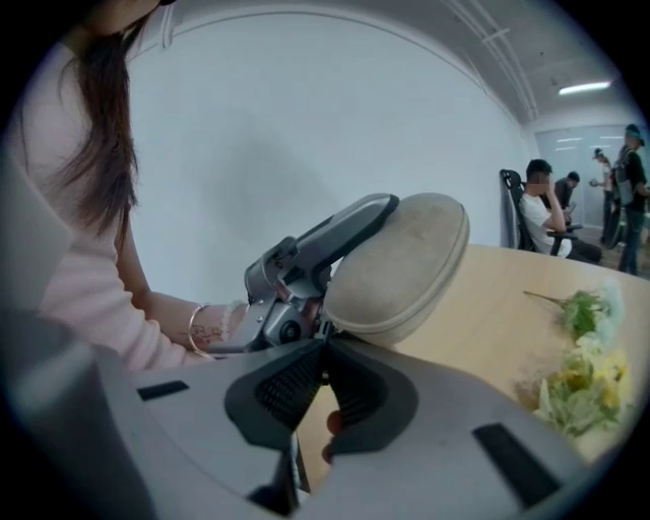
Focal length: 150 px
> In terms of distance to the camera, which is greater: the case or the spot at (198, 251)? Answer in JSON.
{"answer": "spot at (198, 251)"}
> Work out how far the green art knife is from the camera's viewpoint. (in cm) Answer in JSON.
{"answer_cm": null}
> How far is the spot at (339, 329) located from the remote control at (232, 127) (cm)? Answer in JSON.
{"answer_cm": null}
